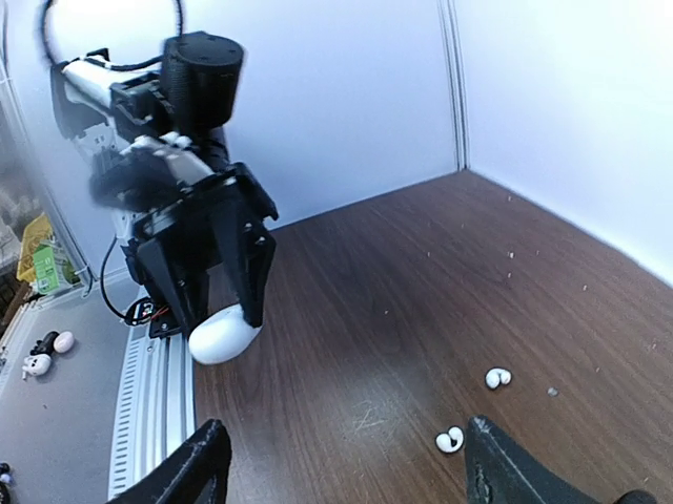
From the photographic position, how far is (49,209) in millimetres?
614

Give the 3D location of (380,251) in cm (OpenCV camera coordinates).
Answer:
(6.8, 0.3, 62.8)

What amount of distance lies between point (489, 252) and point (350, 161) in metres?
0.41

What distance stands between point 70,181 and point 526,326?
2.949ft

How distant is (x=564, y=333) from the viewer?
1.277 feet

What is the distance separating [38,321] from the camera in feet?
2.06

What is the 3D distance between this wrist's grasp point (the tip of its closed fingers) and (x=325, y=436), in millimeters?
294

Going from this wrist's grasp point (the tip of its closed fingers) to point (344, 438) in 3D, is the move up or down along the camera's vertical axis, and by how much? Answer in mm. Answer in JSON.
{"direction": "down", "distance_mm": 145}

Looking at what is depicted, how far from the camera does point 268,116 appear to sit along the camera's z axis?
28.37 inches

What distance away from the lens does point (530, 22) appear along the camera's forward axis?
0.53 metres

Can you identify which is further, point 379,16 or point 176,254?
point 379,16

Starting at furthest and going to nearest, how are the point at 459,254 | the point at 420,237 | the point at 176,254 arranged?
1. the point at 420,237
2. the point at 459,254
3. the point at 176,254

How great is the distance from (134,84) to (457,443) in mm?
468

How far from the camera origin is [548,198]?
2.160 ft

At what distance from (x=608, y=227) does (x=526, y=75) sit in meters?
0.34

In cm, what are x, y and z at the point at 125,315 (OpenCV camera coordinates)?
(-41.1, 12.6, 58.8)

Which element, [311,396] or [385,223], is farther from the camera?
[385,223]

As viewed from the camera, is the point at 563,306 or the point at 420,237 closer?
the point at 563,306

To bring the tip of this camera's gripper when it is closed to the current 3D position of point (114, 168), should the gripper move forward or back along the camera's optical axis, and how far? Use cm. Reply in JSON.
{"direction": "forward", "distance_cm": 5.5}

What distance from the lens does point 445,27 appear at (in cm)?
74.0

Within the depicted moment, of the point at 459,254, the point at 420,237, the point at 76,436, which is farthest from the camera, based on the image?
the point at 420,237

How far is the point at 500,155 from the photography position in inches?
30.52

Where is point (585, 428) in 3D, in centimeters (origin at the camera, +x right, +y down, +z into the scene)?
(25.3, 18.6, 27.8)

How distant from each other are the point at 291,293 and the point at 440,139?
586 mm

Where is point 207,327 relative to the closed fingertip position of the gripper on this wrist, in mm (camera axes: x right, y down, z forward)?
(-80, -9, 104)

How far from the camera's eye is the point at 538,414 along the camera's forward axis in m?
0.31

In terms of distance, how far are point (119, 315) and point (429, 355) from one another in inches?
21.79
